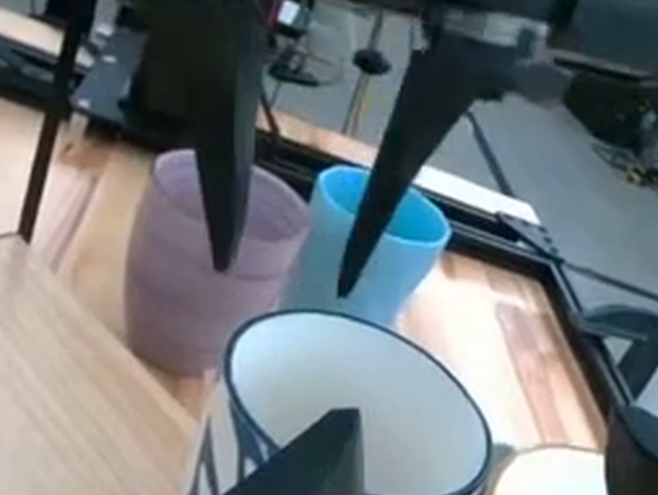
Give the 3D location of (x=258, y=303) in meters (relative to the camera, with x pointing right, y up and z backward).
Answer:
(-0.036, -0.031, -0.458)

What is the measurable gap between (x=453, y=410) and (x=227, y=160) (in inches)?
4.10

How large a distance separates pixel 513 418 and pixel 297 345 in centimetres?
33.8

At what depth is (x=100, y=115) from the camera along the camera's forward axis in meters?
0.68

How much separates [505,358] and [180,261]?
0.993 ft

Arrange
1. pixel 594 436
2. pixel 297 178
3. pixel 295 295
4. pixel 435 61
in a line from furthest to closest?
pixel 297 178 → pixel 594 436 → pixel 295 295 → pixel 435 61

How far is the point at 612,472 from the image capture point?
100 mm

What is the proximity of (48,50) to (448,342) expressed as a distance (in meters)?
0.44

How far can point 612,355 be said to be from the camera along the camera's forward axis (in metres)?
0.69

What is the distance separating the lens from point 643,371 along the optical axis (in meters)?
0.71

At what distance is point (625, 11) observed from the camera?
0.704 ft

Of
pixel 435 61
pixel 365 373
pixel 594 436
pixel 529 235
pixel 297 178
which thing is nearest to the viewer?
pixel 435 61

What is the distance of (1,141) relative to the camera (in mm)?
625

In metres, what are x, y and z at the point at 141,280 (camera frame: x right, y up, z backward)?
(-0.097, -0.018, -0.453)

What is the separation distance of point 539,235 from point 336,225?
1.198ft

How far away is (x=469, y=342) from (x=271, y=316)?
0.39 m

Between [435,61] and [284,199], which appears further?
[284,199]

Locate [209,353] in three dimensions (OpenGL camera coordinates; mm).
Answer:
(-64, -58, -468)

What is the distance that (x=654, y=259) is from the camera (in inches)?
140.40

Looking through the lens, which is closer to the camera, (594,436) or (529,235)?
(594,436)

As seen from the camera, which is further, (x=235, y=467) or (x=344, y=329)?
(x=344, y=329)

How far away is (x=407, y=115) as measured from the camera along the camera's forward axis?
232mm

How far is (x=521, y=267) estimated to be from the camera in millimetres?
774
